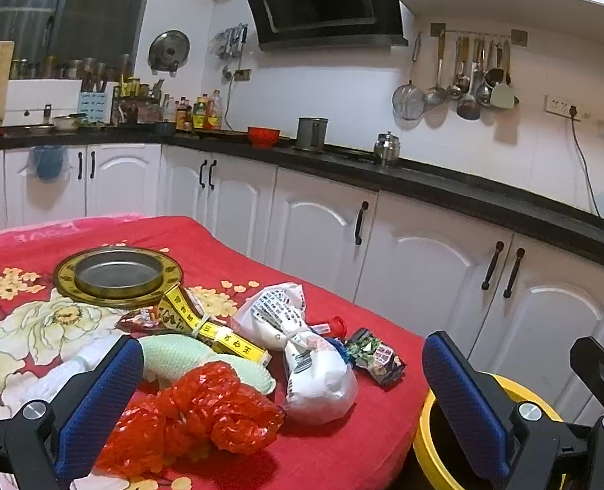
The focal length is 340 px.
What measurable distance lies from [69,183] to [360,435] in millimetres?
1583

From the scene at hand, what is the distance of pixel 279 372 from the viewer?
1.116ft

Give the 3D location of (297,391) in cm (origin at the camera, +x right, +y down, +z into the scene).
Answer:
(-0.2, 11.7, 25.6)

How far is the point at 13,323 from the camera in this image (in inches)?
10.80

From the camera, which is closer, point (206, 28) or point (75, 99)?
point (75, 99)

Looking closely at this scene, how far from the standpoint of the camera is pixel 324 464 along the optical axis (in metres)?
0.23

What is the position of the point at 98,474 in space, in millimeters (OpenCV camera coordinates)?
(-141, 164, 169)

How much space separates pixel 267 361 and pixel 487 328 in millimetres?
692

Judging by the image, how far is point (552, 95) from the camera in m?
0.96

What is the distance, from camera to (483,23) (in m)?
1.06

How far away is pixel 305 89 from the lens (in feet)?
5.54

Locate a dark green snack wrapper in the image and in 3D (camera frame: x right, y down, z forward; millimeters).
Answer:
(377,357), at (87, 127, 369)

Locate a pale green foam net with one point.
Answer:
(190, 360)

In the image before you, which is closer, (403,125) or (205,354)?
(205,354)

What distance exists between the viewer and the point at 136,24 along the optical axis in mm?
1738

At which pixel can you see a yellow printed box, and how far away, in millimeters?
(211, 326), 331 millimeters

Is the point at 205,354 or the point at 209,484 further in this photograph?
the point at 205,354

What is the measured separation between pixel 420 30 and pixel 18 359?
5.504ft

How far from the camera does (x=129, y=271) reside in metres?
0.46

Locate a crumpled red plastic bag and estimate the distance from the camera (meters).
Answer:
(196, 417), 0.194 meters

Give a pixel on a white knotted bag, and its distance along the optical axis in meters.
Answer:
(315, 376), 0.264 meters

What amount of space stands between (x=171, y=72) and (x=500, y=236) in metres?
2.21
